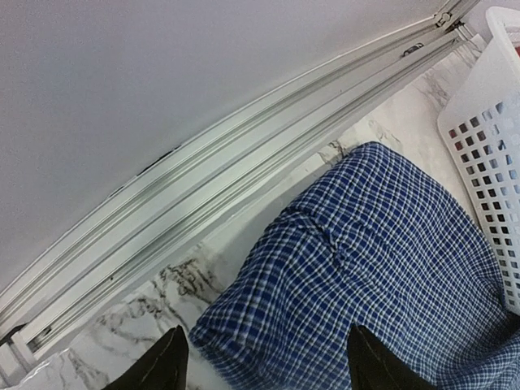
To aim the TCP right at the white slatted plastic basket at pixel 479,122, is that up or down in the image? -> up
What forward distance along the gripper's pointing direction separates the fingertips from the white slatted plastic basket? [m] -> 0.084 metres
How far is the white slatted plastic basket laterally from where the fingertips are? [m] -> right: 0.140 metres
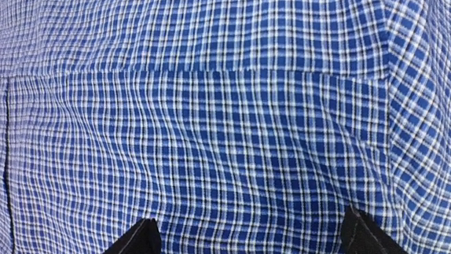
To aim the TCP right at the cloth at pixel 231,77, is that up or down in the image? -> up
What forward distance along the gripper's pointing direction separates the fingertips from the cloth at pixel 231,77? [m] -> 0.047 metres
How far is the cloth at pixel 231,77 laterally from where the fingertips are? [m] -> left: 0.007 metres
